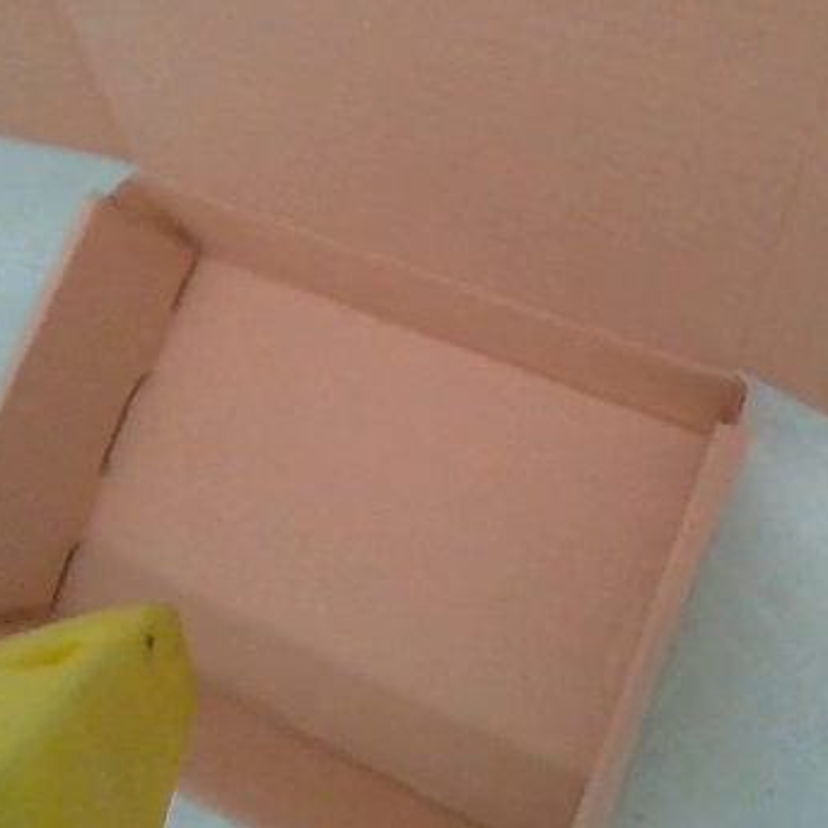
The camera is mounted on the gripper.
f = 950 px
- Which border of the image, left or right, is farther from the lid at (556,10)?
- Left.
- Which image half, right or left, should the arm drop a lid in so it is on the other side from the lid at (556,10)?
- Left.
